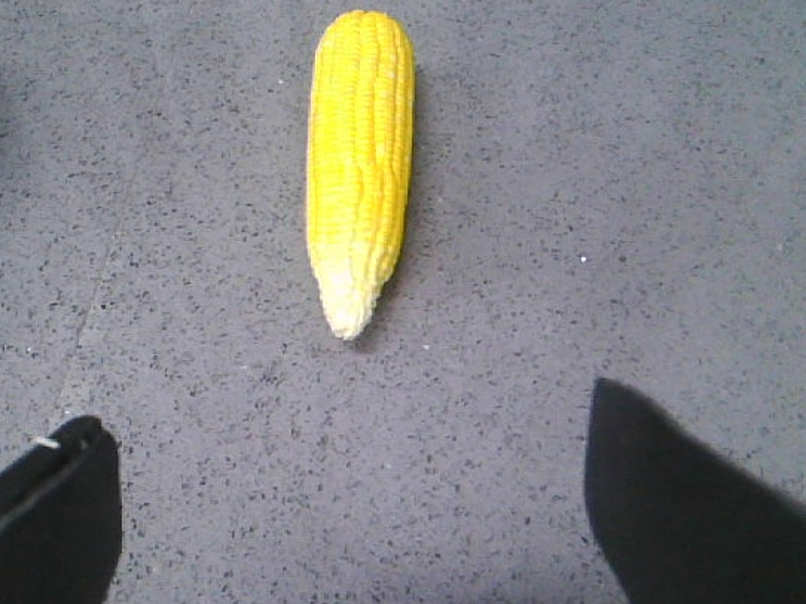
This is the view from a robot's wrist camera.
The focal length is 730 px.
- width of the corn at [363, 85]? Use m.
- 0.045 m
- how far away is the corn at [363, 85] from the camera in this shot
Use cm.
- 34.1 cm
